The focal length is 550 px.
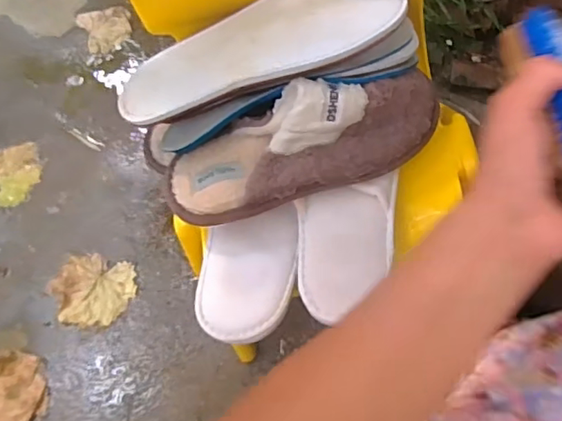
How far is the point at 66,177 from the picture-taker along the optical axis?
0.943 m

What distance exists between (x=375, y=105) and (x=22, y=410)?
23.69 inches

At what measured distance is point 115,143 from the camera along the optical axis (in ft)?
3.088

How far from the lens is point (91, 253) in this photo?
2.912 ft

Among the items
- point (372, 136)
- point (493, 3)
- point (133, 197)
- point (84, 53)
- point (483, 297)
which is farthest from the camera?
point (84, 53)

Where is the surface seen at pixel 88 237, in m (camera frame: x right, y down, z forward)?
(-0.265, 0.028, 0.898)

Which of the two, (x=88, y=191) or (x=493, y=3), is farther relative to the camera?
(x=88, y=191)

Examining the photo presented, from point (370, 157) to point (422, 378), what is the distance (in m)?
0.273

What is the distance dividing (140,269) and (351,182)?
0.446 metres

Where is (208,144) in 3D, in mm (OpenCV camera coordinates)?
(-63, -66, 545)

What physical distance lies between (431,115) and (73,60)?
71.1 cm

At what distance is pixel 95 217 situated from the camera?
909mm

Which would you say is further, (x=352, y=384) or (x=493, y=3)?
(x=493, y=3)

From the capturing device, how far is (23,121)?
972 millimetres

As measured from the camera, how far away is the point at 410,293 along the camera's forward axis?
0.272 metres

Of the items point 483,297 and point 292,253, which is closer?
point 483,297

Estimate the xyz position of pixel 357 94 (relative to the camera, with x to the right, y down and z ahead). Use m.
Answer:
(0.071, -0.107, 0.490)

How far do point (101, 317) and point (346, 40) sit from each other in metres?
0.556

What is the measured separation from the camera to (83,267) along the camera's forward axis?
87.7 cm

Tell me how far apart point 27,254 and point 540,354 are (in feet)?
2.474

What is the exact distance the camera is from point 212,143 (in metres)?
0.544

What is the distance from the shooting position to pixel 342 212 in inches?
20.85

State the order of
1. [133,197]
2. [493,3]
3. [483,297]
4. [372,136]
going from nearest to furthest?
1. [483,297]
2. [372,136]
3. [493,3]
4. [133,197]
